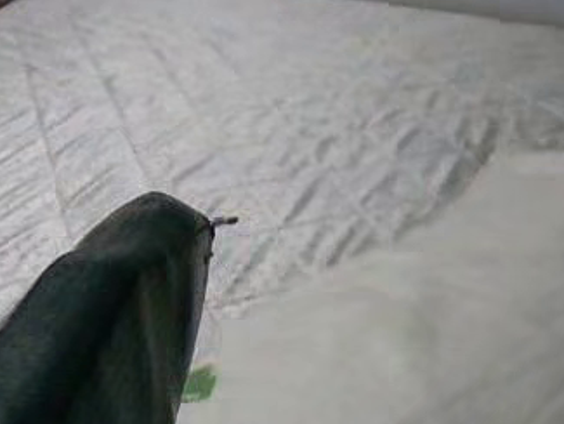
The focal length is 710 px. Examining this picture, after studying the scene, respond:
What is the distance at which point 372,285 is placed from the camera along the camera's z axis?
0.437m

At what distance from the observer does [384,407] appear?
0.342m

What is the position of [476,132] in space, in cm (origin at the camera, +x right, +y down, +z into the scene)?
(26.1, -10.6, 92.4)

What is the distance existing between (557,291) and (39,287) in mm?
368

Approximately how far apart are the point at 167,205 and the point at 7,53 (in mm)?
1186

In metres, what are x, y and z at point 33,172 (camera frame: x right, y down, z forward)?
(-0.278, -0.045, 0.859)

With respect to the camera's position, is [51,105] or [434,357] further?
[51,105]

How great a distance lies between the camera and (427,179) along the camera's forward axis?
830 millimetres

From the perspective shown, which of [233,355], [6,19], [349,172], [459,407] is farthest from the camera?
[6,19]

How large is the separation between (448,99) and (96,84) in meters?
0.508

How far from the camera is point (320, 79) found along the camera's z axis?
1080mm

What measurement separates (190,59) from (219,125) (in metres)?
0.239

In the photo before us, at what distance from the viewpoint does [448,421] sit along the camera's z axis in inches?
12.97

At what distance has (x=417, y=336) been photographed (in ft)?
1.240

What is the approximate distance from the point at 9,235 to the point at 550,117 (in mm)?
696

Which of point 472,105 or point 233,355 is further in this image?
point 472,105

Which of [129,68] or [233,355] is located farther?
[129,68]

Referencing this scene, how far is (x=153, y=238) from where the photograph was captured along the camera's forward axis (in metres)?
0.085

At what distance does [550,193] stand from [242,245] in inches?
12.99

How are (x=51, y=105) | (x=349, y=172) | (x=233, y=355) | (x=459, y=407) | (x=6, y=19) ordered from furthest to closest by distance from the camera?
(x=6, y=19), (x=51, y=105), (x=349, y=172), (x=233, y=355), (x=459, y=407)

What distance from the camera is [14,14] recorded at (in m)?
1.344

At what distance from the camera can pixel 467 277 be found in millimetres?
416

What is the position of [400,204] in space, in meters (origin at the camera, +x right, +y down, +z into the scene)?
(0.133, -0.009, 0.788)
